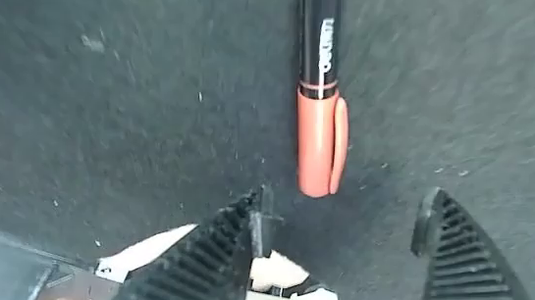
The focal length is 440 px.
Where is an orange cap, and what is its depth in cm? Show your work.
Pixel: (322, 119)
Edges: (299, 144), (347, 143)
Size in pixels = sqrt((347 - 299)^2 + (144 - 143)^2) = 48 px
Physical size: about 1.7 cm
Depth = focal length * physical size / size in pixels = 440 * 1.7 / 48 = 15.6 cm
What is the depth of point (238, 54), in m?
0.14
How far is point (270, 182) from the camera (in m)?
0.17
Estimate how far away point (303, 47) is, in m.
0.13
